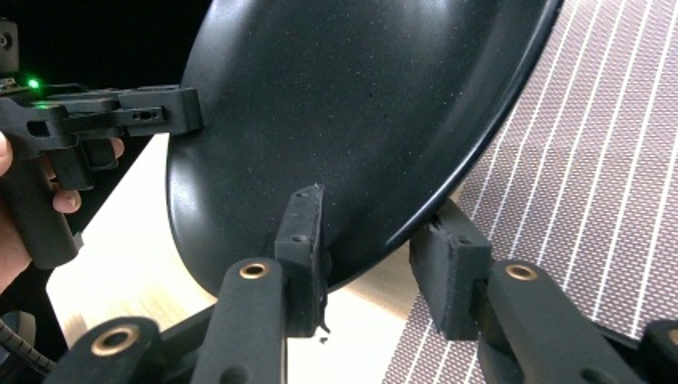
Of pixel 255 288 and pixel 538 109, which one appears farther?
pixel 538 109

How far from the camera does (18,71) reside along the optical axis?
210 millimetres

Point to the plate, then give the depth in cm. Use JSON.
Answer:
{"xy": [344, 103], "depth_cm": 15.8}

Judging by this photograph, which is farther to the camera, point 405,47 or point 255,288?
point 405,47

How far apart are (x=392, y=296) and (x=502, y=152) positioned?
0.352 feet

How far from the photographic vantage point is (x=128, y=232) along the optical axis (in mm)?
418

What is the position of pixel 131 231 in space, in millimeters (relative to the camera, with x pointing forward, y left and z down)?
(416, 248, 48)

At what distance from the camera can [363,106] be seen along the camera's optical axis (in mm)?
145

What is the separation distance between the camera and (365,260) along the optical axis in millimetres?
86

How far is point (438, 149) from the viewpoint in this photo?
0.289 feet

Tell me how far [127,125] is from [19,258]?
12.2cm

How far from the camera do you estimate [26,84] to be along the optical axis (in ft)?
0.68

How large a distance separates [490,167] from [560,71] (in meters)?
0.08

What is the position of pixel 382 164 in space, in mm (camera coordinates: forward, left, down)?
(119, -15, -9)

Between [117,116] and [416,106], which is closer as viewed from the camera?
[416,106]

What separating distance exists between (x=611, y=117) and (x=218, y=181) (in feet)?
0.70

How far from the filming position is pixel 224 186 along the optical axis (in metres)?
0.19

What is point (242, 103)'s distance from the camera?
0.669ft
